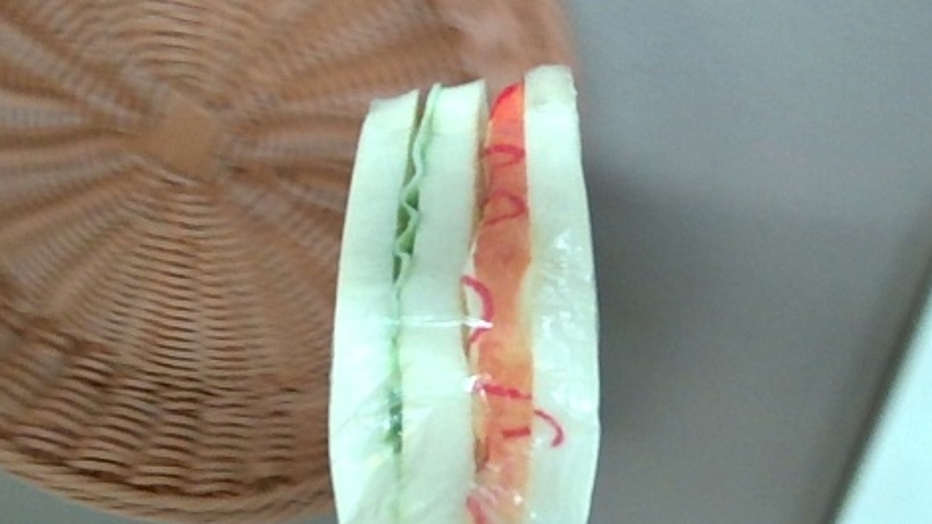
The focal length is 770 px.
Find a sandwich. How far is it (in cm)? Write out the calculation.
Position in the image: (464, 428)
Edge pixels: (329, 425), (598, 425)
Size in the image = 598 - 329 = 269 px
True size ≈ 4.5 cm
Depth = focal length * true size / size in the image = 770 * 4.5 / 269 = 12.9 cm
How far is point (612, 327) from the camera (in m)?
0.324
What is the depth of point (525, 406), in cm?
12.5
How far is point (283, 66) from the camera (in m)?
0.282
